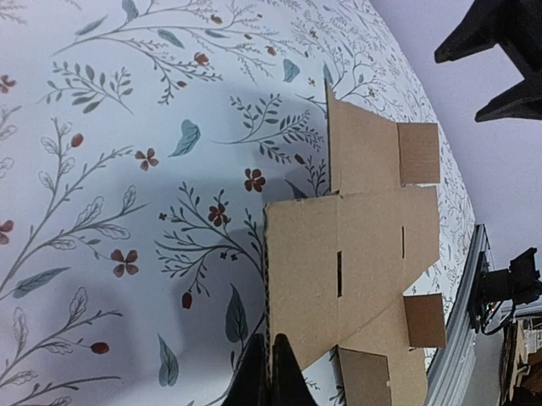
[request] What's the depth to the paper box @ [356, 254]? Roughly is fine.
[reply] 18 centimetres
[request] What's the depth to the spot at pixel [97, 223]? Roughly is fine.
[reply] 12 centimetres
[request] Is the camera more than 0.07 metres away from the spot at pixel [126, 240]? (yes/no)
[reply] Yes
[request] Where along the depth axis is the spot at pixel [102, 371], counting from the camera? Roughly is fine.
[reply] 10 centimetres
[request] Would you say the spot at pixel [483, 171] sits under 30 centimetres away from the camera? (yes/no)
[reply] No
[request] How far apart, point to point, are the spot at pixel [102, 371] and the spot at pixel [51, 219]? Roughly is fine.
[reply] 7 centimetres
